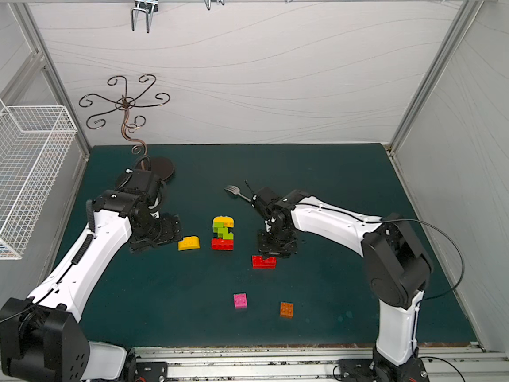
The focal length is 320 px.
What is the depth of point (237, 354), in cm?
80.9
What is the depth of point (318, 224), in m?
0.621
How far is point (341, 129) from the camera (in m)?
1.213
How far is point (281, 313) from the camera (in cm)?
83.7
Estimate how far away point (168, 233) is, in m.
0.729
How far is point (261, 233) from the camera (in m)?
0.854
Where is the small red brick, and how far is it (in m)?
(218, 244), 0.959 m
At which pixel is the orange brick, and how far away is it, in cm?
(287, 308), 84.1 cm
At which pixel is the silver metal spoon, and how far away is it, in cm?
(234, 190), 110.2 cm
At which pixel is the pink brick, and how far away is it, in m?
(241, 300), 0.857 m
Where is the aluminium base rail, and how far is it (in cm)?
(456, 372), 68.8 cm
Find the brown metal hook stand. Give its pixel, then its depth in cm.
(163, 169), 114.1 cm
